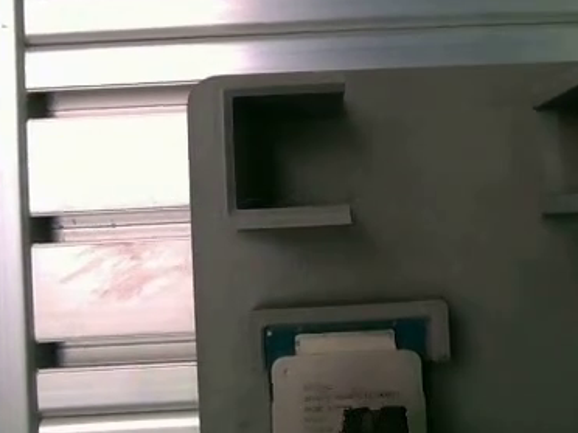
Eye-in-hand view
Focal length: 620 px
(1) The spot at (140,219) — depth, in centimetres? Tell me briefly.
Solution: The spot at (140,219) is at a depth of 20.1 cm.
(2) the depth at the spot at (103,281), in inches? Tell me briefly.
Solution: The distance from the camera to the spot at (103,281) is 7.9 in.
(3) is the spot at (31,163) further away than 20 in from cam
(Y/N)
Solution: N
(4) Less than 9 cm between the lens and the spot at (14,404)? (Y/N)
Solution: N
